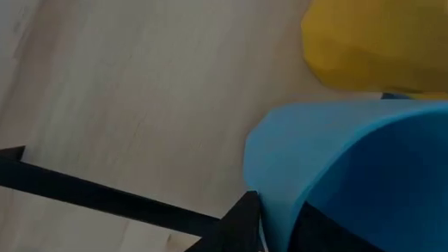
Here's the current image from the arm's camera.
- wrist-cam gripper alignment to the orange mug seen at [400, 43] (mm): 56 to the right; 61 up
- side shift to align with the blue mug seen at [400, 180] (mm): 65 to the right
- forward gap from fingertips along the approach axis to the orange mug seen at [400, 43] (mm): 33
